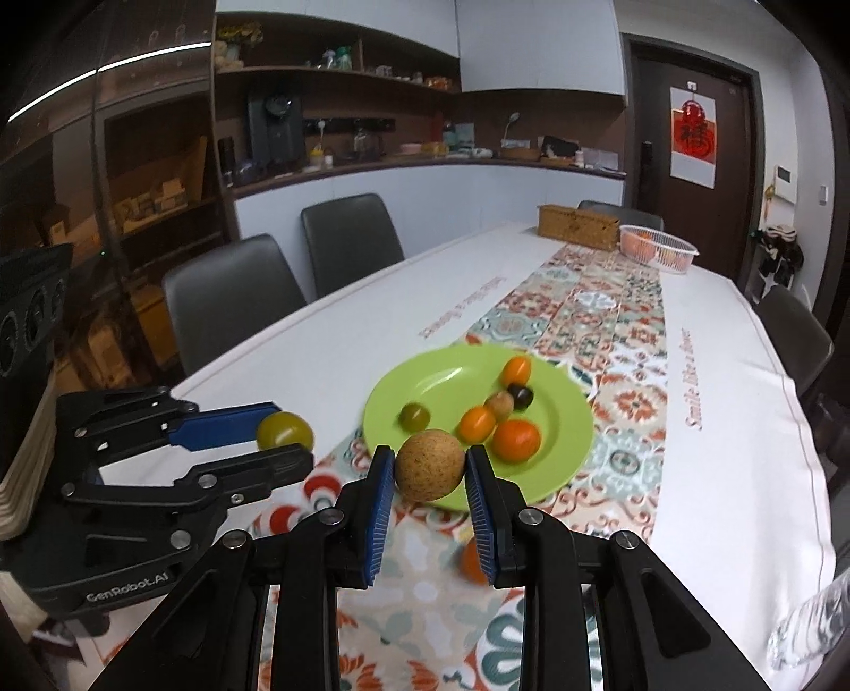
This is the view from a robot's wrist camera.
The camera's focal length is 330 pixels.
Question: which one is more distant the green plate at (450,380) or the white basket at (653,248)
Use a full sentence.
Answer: Comparing the white basket at (653,248) and the green plate at (450,380), the more distant object is the white basket.

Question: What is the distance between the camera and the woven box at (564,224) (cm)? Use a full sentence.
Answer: The distance from the camera to the woven box at (564,224) is 88.3 cm.

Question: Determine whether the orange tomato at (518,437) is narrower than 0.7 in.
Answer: No.

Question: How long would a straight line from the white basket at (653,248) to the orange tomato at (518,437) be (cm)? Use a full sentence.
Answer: A string stretched from the white basket at (653,248) to the orange tomato at (518,437) would measure 79.7 cm.

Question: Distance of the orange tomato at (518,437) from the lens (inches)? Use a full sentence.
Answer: Along the camera's viewing axis, the orange tomato at (518,437) is 10.0 in out.

